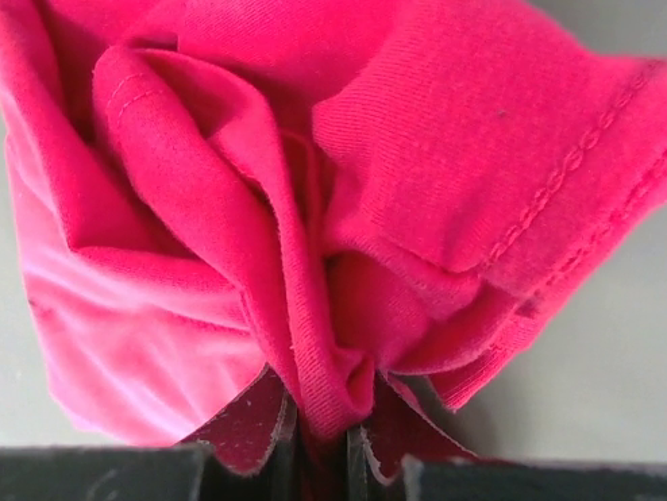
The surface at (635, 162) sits 3.7 inches from the camera.
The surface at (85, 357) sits 6.8 inches from the camera.
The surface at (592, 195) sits 3.9 inches from the camera.
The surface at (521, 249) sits 4.1 inches from the camera.
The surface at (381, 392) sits 3.9 inches from the camera.
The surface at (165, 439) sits 6.9 inches from the camera.
